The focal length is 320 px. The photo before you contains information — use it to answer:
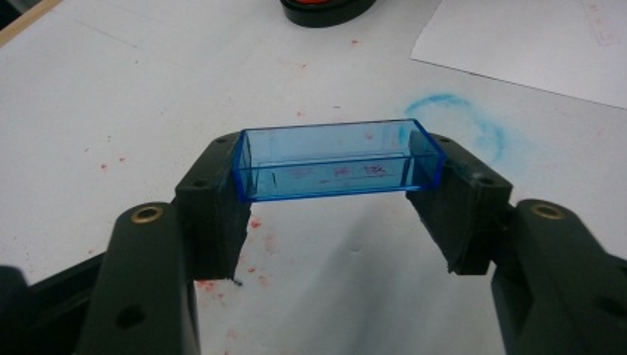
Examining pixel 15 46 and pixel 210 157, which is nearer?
pixel 210 157

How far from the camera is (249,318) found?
0.422ft

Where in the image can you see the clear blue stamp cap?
[336, 159]

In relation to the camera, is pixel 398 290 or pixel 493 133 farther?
pixel 493 133

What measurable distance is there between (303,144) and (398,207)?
0.056 meters

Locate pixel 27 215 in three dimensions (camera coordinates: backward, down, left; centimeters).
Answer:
(-18.4, 2.2, 16.5)

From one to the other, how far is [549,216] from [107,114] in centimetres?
24.4

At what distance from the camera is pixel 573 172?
12.9 centimetres

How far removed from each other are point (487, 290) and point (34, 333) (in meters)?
0.127

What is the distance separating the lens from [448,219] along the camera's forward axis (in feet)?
0.278

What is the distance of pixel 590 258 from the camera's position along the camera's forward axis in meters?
0.060

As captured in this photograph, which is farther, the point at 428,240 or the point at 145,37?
the point at 145,37

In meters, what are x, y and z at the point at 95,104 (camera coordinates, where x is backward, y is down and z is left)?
(-0.223, -0.052, 0.153)

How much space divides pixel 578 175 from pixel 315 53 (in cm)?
14.7

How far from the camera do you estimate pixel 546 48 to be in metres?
0.161

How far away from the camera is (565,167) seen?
13.0 centimetres

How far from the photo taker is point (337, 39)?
199 mm

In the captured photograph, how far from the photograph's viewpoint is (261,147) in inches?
4.22
